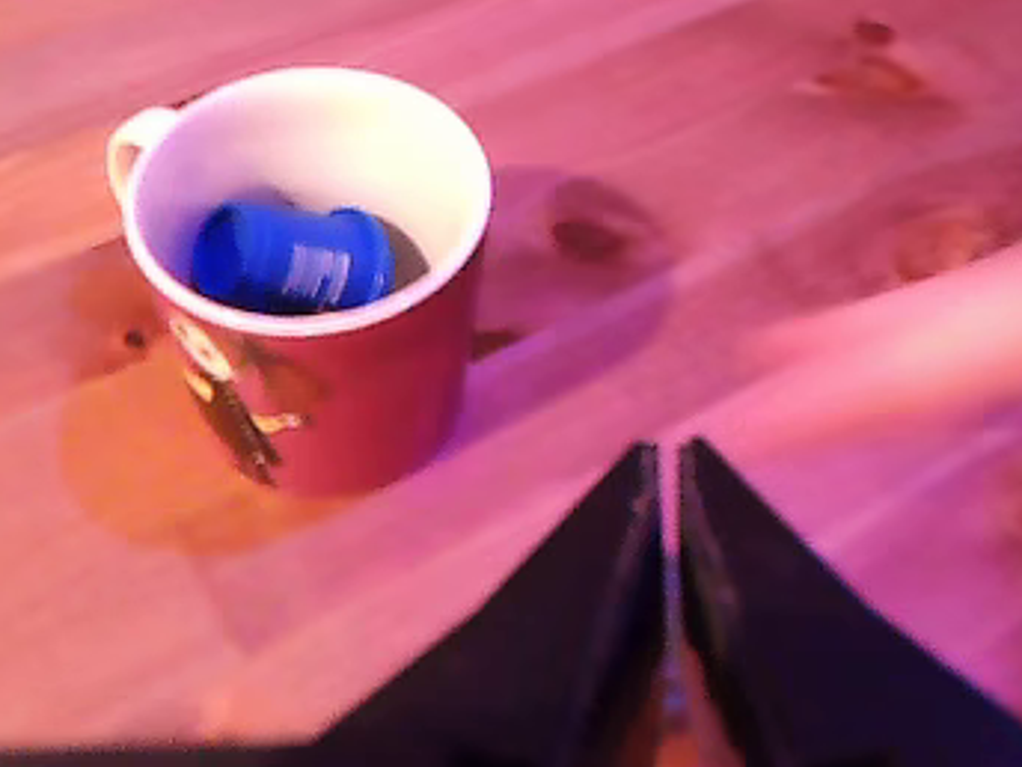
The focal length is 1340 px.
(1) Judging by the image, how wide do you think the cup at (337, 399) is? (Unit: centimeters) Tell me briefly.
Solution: The cup at (337, 399) has a width of 7.3 centimeters.
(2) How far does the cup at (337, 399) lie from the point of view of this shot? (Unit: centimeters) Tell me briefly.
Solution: The estimated depth of the cup at (337, 399) from the camera is 30.5 centimeters.
